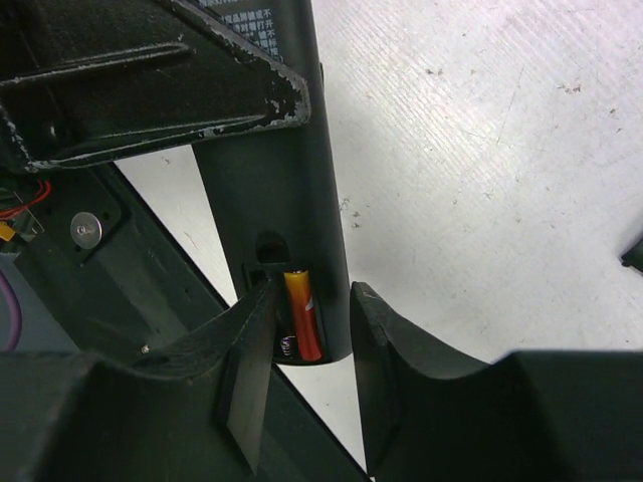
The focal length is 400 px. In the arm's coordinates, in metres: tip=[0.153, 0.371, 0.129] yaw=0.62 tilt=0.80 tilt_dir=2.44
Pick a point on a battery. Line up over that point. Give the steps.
Battery: pixel (297, 281)
Going straight down, the gripper lands at: (311, 289)
Gap right in the picture ≈ -0.003 m
Gap up in the picture ≈ 0.004 m
Picture right, in the arm's axes = (cos(yaw), sin(yaw)) = (cos(0.62), sin(0.62)) = (0.814, 0.581)
Picture up, in the arm's axes = (-sin(yaw), cos(yaw)) = (-0.581, 0.814)
Move = gap right × picture right + gap up × picture up = -0.003 × (0.814, 0.581) + 0.004 × (-0.581, 0.814) = (-0.005, 0.002) m
Goal = tip + move = (0.153, 0.371) + (-0.005, 0.002) = (0.148, 0.373) m
Distance to move = √((-0.005)² + 0.002²) = 0.005 m
Already lined up (within 0.02 m)? 0.005 < 0.02, so yes
